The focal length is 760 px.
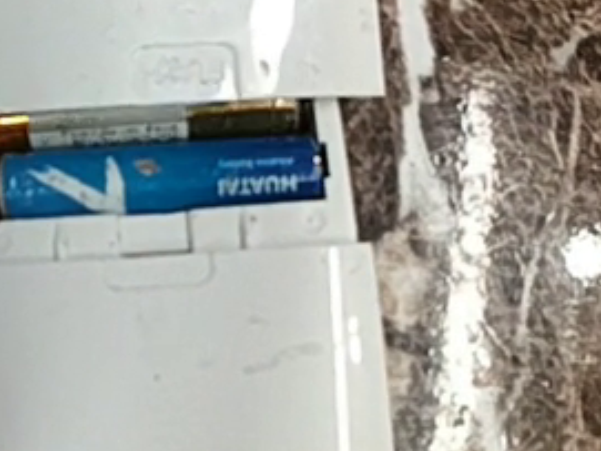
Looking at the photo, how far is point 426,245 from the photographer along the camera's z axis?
4.48 inches

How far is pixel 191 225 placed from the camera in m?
0.093

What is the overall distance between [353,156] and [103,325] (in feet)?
0.155

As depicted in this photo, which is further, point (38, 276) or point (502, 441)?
point (502, 441)

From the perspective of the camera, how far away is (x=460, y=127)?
0.391 feet

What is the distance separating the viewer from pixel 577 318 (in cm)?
11.5

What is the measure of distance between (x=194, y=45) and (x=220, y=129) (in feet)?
0.038

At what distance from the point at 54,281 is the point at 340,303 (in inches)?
1.37

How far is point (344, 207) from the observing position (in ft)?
0.318

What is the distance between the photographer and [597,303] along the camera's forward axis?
116 mm

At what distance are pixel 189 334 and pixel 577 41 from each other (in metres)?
0.086

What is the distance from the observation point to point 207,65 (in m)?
0.095

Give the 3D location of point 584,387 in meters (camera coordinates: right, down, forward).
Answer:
(0.045, 0.025, 0.113)

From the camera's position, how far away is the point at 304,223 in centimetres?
9.5

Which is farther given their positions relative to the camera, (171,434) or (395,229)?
(395,229)

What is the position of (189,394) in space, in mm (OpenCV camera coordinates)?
(-13, 20, 87)

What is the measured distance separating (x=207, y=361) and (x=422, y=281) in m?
0.039

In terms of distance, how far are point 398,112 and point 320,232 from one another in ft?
0.105

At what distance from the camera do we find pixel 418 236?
0.114 metres

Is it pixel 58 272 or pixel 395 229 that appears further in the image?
pixel 395 229

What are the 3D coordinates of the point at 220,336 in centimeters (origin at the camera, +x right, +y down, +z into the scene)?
(-0.9, 1.3, 8.9)
